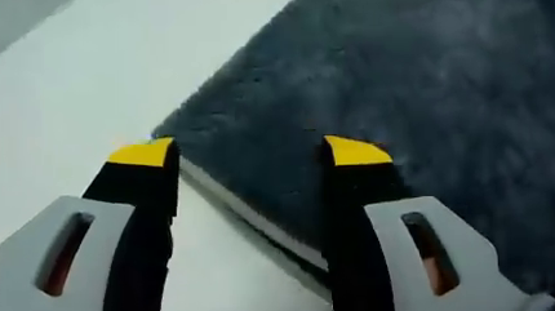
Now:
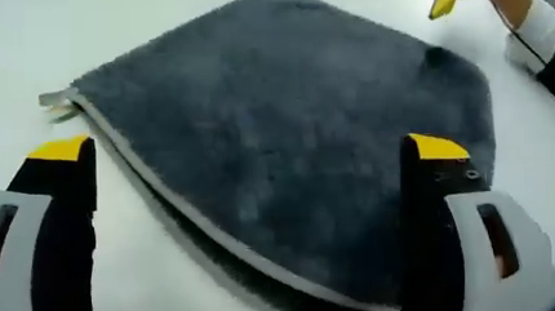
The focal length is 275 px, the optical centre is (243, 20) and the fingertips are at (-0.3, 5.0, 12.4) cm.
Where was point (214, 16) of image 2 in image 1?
[303, 0]
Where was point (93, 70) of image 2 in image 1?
[175, 111]
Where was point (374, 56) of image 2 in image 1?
[486, 10]
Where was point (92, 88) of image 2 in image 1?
[178, 134]
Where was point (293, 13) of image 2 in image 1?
out of view
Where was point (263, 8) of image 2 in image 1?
out of view
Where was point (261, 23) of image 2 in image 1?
out of view
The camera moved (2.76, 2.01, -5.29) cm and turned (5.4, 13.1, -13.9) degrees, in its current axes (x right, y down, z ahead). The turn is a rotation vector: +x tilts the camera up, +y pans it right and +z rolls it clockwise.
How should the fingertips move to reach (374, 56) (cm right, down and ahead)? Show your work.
Match in image 1: (486, 10)
Lens distortion: too large to triangulate
Depth by eye ≈ 27.6 cm
Right of the camera ≈ 14.5 cm
Down from the camera ≈ 4.0 cm
From the fingertips = (right, down, depth) - fingertips = (14.5, 4.0, 27.6) - (-0.3, 5.0, 12.4) = (14.8, -1.0, 15.2) cm
Is that point where the fingertips would close? no
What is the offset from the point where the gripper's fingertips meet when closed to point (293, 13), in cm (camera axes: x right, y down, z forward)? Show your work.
Match in image 1: out of view, so can't triangulate
Depth by eye ≈ 35.6 cm
Right of the camera = (x - centre x) · depth / focal length = (293 - 243) · 35.6 / 275 = 6.5 cm
Down from the camera = (y - centre y) · depth / focal length = (13 - 20) · 35.6 / 275 = -0.9 cm
From the fingertips = (right, down, depth) - fingertips = (6.5, -0.9, 35.6) - (-0.3, 5.0, 12.4) = (6.8, -5.9, 23.2) cm
Is that point where the fingertips would close? no
